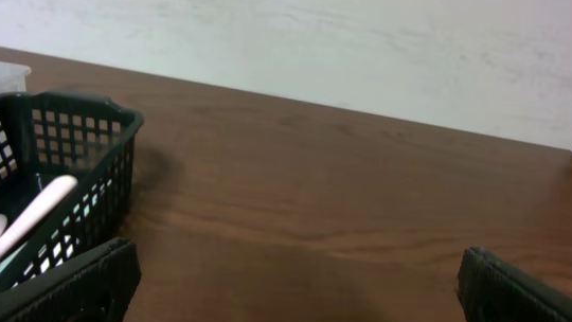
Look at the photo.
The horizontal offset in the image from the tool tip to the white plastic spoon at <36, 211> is 21.9 cm to the left.
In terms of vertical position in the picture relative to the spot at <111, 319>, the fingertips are further up.
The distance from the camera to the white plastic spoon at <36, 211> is 28.6 cm.
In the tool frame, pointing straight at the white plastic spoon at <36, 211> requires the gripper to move down.
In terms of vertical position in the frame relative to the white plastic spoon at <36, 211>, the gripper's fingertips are further down.
